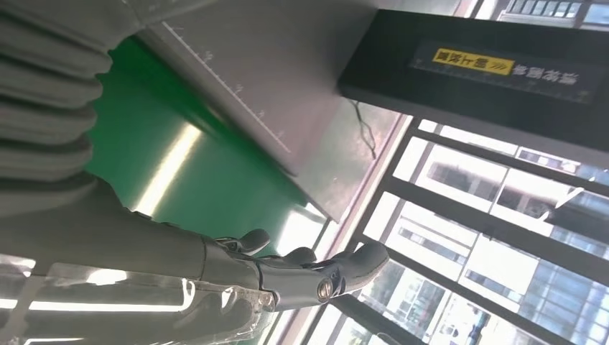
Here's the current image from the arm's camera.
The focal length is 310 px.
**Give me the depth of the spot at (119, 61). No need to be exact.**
25cm

